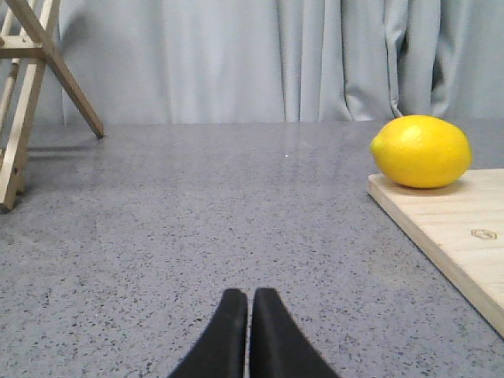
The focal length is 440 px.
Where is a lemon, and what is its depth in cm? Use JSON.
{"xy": [422, 151], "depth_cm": 36.8}
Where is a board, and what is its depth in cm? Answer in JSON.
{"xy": [472, 225], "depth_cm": 33.3}
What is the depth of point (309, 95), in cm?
73.8
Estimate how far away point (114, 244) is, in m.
0.351
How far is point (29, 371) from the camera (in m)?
0.226
